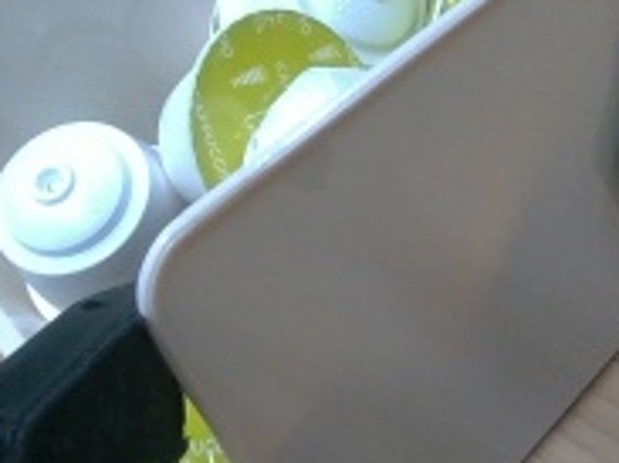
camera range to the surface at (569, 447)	16.7 cm
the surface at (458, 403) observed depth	13.1 cm
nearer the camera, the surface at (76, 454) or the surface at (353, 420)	the surface at (76, 454)
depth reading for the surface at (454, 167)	9.8 cm
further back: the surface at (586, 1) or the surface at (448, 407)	the surface at (448, 407)
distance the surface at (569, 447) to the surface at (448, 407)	5.7 cm
